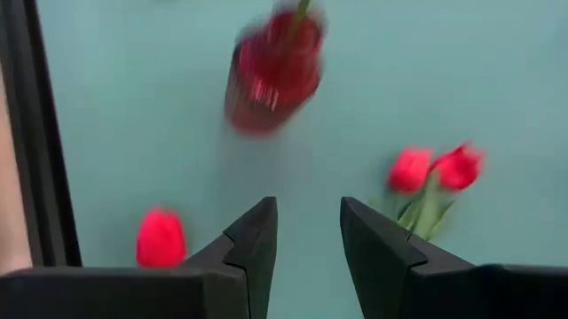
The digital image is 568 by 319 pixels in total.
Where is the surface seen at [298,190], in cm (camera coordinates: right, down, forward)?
(1.2, 2.6, 26.9)

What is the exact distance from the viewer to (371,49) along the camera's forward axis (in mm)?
318

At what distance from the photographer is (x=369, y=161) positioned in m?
0.295

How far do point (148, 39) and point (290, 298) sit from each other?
0.856ft

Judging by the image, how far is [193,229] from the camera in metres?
0.237

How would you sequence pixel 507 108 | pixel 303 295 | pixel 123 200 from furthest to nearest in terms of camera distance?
pixel 507 108 > pixel 303 295 > pixel 123 200

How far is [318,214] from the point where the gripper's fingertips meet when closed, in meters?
0.165

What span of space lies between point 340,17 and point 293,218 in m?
0.223

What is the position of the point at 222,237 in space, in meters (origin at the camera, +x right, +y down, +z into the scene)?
(-0.016, 0.019, 0.071)

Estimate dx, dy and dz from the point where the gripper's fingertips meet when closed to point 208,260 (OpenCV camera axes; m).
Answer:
(-0.026, 0.002, -0.049)

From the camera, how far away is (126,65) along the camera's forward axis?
9.58 inches

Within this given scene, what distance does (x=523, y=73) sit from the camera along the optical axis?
376 millimetres

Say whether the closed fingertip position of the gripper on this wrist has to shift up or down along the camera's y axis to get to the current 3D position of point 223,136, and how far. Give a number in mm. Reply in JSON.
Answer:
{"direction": "up", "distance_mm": 41}

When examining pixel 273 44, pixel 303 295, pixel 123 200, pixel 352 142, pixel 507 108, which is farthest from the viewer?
pixel 507 108

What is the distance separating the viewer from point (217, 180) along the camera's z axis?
0.250 m

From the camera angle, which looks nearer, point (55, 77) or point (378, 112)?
point (55, 77)

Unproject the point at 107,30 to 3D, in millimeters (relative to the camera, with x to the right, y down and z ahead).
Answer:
(-152, -112, 242)

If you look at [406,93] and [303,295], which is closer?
[303,295]

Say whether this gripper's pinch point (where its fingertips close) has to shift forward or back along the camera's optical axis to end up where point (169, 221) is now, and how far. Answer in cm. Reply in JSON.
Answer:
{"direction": "forward", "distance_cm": 10.0}

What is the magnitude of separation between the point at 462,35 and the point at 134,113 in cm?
38.9

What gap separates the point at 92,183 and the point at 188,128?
84 mm

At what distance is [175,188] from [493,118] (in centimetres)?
37.3

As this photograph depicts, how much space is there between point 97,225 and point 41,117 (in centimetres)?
8.8

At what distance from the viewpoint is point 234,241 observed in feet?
0.227

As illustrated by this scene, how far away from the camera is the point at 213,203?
24.6 cm

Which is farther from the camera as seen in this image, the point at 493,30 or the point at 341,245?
the point at 493,30

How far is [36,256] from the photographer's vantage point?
199 mm
